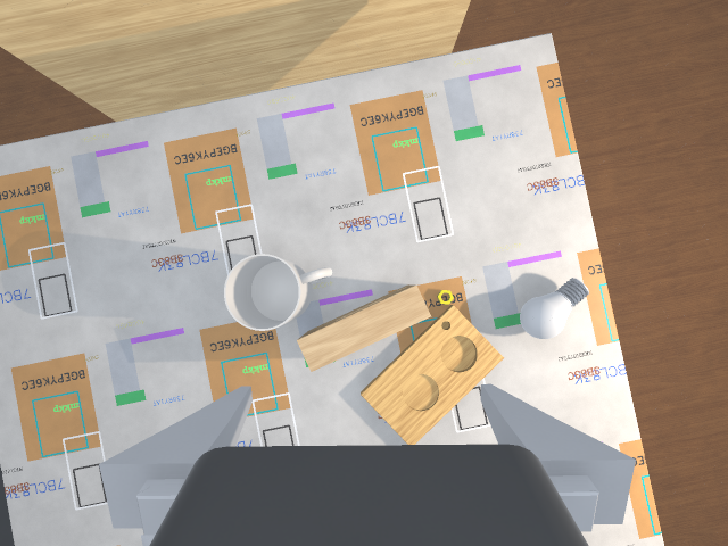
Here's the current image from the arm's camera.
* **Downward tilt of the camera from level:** 88°
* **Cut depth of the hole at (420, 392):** 4 millimetres
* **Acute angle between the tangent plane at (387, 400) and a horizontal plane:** 0°
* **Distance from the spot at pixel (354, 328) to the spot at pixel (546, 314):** 207 millimetres
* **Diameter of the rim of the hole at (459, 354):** 42 millimetres
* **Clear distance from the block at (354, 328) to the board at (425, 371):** 19 millimetres
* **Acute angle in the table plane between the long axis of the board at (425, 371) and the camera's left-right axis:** 44°
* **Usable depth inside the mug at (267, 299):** 86 millimetres
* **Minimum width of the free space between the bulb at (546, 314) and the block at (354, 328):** 109 millimetres
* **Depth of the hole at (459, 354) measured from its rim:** 9 millimetres
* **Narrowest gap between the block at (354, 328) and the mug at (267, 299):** 20 millimetres
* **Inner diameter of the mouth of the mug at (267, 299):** 71 millimetres
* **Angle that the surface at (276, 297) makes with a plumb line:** 90°
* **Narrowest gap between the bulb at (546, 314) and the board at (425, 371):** 38 millimetres
